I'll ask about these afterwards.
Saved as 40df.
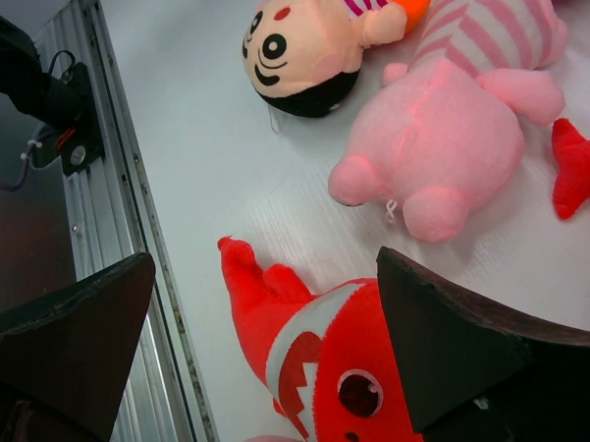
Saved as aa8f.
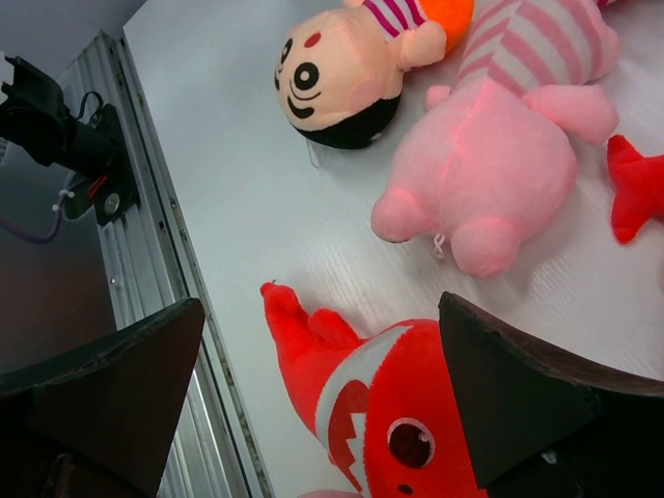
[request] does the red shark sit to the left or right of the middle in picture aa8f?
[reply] Right
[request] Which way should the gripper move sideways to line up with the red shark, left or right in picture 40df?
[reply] Right
